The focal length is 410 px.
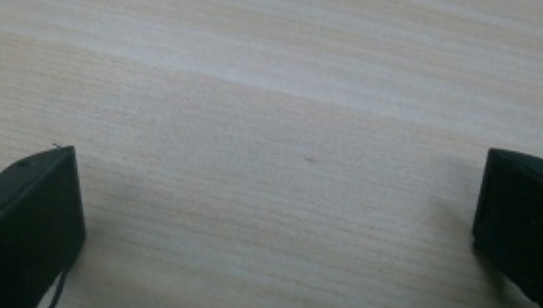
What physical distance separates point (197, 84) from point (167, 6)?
3.3 centimetres

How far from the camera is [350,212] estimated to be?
105 mm

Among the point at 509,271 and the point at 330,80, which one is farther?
the point at 330,80

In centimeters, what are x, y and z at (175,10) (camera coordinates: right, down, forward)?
(-3.1, -4.7, 12.9)

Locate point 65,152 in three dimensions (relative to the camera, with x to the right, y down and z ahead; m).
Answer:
(-0.039, 0.000, 0.075)

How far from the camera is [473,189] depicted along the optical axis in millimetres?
110

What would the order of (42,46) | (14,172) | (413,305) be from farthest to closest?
(42,46)
(413,305)
(14,172)

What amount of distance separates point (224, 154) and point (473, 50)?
84mm

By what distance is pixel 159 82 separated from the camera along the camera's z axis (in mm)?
117

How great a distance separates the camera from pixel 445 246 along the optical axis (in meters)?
0.10

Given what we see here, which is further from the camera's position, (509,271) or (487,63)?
(487,63)

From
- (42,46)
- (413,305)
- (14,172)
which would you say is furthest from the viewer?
(42,46)

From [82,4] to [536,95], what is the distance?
14.2 cm

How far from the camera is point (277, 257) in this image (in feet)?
0.32

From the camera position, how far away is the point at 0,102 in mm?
111

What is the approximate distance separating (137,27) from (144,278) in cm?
7.7

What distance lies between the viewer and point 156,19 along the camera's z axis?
0.417 feet

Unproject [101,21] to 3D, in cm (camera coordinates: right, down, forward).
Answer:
(-5.4, -4.2, 12.5)

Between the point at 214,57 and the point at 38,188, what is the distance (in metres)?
0.07

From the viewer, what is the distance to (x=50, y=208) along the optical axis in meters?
0.07

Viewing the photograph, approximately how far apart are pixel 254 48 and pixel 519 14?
8.8 centimetres

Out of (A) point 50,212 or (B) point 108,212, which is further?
(B) point 108,212

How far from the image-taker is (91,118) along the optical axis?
0.11 meters
